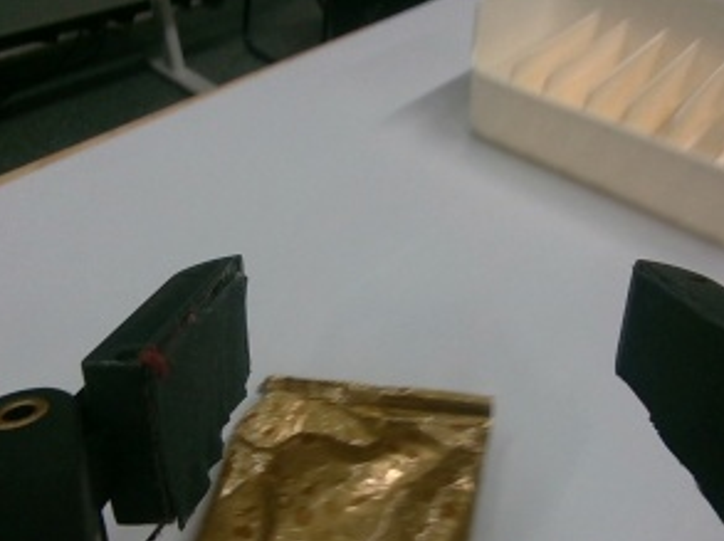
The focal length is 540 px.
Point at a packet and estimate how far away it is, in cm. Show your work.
Pixel: (357, 485)
Endpoints: (221, 474), (480, 474)
Apparent size = 480 - 221 = 259 px
True size ~ 8.9 cm
Distance from the camera = focal length * true size / apparent size = 540 * 8.9 / 259 = 18.6 cm
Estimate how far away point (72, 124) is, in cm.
155.5
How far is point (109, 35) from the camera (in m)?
1.970
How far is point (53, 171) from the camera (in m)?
0.331
